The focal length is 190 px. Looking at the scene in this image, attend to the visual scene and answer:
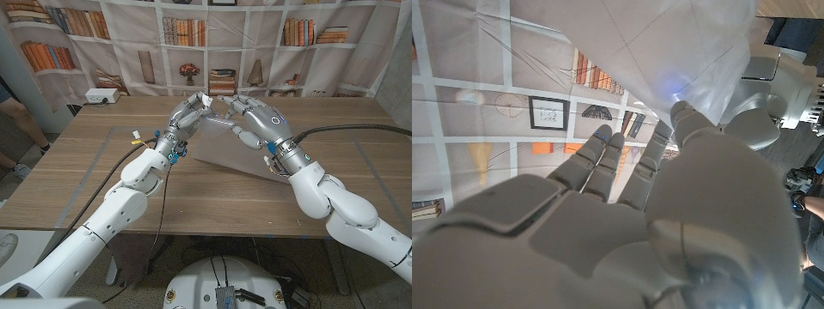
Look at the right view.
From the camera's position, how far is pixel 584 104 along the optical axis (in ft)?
2.239

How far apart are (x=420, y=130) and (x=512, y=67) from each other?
25.8 centimetres

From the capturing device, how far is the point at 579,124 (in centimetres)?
70.7

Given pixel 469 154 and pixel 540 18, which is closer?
pixel 540 18

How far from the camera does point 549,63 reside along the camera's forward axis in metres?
0.592

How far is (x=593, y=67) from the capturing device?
642 mm

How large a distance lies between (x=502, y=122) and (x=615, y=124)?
35.5 cm

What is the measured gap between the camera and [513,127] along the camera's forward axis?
2.076ft

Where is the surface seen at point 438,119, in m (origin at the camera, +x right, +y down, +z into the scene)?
(-0.440, -0.079, 0.562)

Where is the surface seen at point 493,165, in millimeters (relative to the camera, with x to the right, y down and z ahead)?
(-375, 33, 662)

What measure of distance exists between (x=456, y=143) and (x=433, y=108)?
0.093 meters

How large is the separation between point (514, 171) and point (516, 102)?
8.43 inches

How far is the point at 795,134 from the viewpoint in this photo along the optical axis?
4.390 ft

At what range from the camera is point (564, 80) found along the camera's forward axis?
0.626 m

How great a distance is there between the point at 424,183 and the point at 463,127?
0.186m

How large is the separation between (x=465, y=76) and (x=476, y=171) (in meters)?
0.257

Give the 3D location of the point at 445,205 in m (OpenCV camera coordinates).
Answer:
(-0.510, 0.145, 0.664)

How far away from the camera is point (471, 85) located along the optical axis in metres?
0.553

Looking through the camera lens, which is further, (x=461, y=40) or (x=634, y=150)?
(x=634, y=150)

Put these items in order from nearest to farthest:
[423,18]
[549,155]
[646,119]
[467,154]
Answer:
1. [423,18]
2. [467,154]
3. [549,155]
4. [646,119]

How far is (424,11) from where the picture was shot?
1.549 feet

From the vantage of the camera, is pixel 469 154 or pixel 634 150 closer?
pixel 469 154

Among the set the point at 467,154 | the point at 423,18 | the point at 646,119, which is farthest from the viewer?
the point at 646,119
